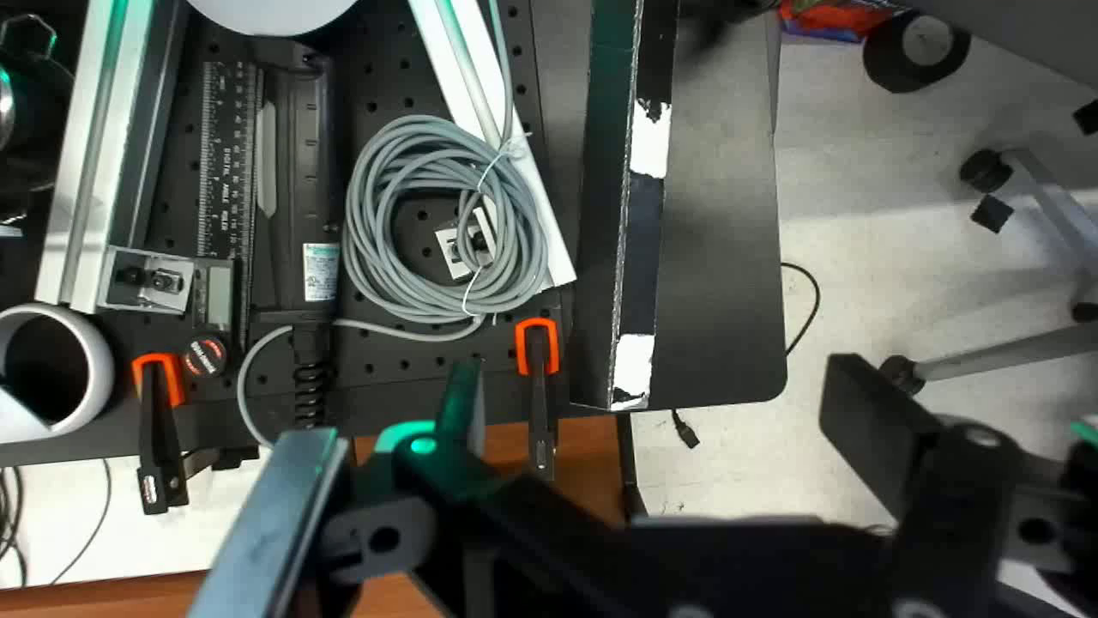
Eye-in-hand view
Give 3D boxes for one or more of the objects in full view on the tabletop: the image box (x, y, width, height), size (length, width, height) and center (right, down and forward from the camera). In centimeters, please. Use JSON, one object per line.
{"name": "black soldering iron", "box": [252, 39, 91, 389], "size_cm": [25.0, 5.5, 3.2], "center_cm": [-16.7, -4.8, 42.9]}
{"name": "small metal bracket", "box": [97, 246, 99, 69], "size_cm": [5.5, 4.0, 2.4], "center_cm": [-27.1, -1.9, 43.2]}

